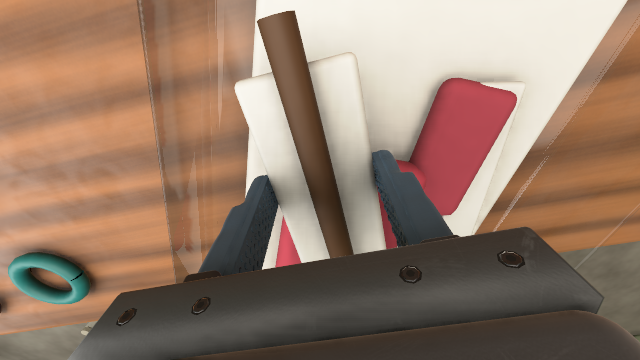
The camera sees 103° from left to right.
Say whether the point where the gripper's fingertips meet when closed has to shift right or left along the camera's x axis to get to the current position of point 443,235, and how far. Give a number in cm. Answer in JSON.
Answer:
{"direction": "right", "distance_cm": 3.7}

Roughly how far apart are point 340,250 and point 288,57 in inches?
4.31

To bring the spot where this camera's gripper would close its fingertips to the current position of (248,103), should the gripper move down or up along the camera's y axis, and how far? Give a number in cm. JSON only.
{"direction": "up", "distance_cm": 3.6}

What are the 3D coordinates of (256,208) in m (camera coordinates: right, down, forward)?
(-0.030, 0.014, 0.122)

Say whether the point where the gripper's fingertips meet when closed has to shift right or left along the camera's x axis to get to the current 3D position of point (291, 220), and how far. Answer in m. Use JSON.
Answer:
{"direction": "left", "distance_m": 0.019}

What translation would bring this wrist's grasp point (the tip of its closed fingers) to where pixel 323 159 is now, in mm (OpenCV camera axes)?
(0, -9, -26)

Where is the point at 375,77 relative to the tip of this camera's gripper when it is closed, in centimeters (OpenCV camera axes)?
(3.4, -6.5, 1.2)

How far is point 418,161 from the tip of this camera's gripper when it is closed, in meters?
0.073

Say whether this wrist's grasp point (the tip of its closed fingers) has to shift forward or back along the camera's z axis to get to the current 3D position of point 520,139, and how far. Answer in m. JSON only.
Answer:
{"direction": "forward", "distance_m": 0.032}

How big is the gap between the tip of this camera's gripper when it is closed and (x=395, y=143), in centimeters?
6.8

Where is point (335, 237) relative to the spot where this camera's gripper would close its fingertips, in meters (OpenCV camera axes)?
(0.007, 0.035, -0.002)

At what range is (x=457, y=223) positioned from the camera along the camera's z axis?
210mm

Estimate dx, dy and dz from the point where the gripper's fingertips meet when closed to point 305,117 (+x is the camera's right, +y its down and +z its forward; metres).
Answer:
(-0.008, -0.027, -0.037)

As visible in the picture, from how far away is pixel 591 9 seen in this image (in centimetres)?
14.5

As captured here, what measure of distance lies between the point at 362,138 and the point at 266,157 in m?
0.052

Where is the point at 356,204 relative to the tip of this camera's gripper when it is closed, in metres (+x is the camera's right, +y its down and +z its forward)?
(0.020, 0.016, 0.000)

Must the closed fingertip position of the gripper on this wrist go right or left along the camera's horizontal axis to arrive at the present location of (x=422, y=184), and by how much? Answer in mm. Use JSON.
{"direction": "right", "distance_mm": 70}

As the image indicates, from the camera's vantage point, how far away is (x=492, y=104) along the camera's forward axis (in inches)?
6.17

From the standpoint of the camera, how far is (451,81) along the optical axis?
6.14 inches

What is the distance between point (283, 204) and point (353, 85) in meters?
0.077
